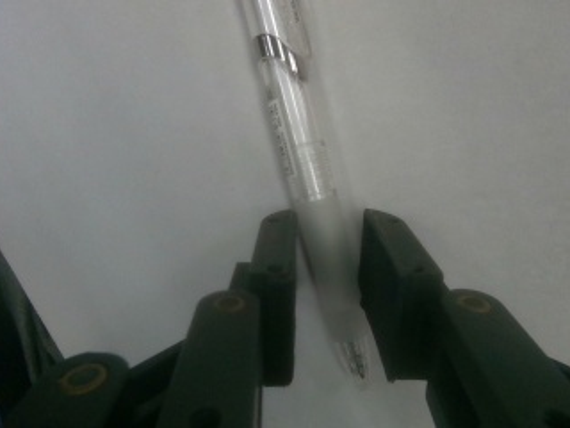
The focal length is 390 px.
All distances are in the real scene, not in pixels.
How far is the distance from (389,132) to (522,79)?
0.130 ft

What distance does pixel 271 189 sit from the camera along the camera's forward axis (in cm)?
11.0

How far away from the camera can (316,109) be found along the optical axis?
10.7cm

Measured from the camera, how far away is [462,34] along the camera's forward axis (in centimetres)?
10.4

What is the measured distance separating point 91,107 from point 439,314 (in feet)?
0.338

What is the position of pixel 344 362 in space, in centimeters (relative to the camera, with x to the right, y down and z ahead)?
(1.8, 4.4, 11.4)

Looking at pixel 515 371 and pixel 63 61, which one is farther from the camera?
pixel 63 61

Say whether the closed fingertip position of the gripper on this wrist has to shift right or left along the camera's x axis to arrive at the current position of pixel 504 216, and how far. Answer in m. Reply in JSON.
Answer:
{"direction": "right", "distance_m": 0.051}

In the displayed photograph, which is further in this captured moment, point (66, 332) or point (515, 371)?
point (66, 332)

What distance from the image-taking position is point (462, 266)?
110 mm

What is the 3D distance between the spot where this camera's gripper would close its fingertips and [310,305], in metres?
0.020

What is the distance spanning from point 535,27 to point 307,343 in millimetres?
109

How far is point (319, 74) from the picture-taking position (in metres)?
0.107

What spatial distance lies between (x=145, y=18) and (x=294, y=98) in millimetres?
48

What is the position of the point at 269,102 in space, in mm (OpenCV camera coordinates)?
(-4, -30, 103)

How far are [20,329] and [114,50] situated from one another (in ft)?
0.284

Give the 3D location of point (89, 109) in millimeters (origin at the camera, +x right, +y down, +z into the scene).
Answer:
(-55, -29, 109)

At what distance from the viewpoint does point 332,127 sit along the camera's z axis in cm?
10.8

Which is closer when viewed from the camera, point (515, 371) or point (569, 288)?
point (515, 371)

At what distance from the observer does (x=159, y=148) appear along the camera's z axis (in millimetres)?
110

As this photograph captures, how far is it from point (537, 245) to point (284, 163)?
0.076 metres

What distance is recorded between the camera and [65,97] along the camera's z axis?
0.109 meters

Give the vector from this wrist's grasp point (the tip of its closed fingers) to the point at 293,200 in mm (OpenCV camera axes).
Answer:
(-10, -10, -7)

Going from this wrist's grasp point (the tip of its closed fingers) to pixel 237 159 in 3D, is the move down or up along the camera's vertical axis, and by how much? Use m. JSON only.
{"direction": "up", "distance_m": 0.022}

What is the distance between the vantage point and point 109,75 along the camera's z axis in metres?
0.108
